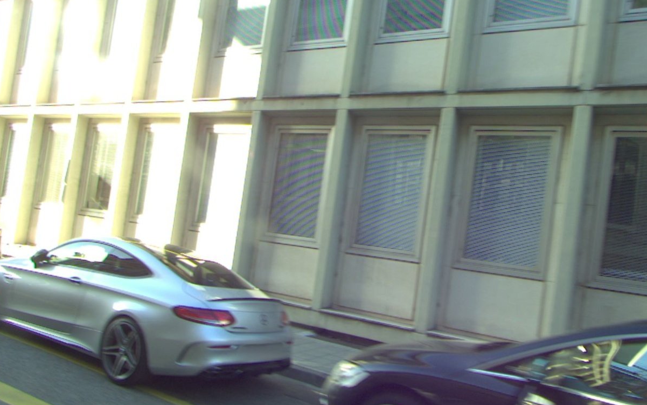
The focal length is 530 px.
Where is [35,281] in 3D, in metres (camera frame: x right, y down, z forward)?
(-3.34, 0.88, 6.12)

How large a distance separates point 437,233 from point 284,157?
3672 mm

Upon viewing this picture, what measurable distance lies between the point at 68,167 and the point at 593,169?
11824 mm

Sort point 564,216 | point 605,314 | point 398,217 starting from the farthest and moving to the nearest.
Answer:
point 398,217
point 564,216
point 605,314

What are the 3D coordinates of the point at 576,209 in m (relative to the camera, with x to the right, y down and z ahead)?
(3.53, 0.10, 7.42)

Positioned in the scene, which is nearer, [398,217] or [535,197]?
[535,197]

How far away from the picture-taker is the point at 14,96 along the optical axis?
622 inches

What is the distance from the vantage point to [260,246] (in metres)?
10.5

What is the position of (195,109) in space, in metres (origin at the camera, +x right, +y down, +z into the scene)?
(-2.72, -1.89, 11.47)

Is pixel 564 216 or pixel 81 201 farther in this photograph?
pixel 81 201

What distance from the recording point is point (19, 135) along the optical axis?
15478mm

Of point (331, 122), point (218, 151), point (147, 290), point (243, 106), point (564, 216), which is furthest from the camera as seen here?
point (218, 151)

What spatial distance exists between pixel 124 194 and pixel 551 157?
929 centimetres

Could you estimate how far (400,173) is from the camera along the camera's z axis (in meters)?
9.26

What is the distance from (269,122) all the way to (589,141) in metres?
5.83

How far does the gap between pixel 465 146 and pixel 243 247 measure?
453 centimetres

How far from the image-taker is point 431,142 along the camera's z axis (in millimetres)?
8996

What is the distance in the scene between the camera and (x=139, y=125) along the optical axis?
42.0ft

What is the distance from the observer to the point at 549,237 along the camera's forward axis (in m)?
7.84

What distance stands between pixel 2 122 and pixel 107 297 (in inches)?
511

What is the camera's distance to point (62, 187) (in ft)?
44.0

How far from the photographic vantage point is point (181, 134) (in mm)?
11562

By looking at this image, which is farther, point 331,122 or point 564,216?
point 331,122
